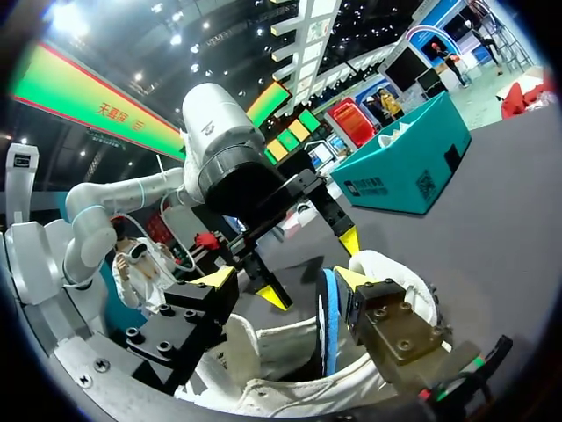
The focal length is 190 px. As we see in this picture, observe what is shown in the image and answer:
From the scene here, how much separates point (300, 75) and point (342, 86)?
243.8 centimetres

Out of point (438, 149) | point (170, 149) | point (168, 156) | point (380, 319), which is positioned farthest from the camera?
point (168, 156)

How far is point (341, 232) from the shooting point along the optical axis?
0.172 meters

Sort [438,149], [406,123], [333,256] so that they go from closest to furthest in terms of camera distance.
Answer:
[438,149] < [333,256] < [406,123]

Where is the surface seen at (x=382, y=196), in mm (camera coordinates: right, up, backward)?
(222, 15, -375)

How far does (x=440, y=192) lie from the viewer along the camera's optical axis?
0.265 meters

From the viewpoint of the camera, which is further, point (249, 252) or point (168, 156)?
point (168, 156)

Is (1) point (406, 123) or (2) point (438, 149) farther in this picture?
(1) point (406, 123)

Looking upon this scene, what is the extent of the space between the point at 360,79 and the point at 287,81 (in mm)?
3806

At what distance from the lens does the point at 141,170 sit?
5279 millimetres

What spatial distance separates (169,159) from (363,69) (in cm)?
976.8

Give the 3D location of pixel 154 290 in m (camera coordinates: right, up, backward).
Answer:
(-0.893, -0.605, -0.957)

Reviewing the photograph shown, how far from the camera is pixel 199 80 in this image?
183.05 inches

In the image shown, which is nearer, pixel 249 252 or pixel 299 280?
pixel 249 252

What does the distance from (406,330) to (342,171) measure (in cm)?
48.2

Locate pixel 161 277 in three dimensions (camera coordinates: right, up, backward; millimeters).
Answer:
(-868, -529, -1043)

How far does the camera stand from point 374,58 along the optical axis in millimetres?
6372

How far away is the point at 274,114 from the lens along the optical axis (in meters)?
7.409

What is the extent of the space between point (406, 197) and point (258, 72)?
7.371 meters

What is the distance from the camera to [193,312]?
0.069m

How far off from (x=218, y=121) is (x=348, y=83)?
32.265 ft

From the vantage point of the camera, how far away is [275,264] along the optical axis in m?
0.682

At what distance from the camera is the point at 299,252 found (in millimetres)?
604
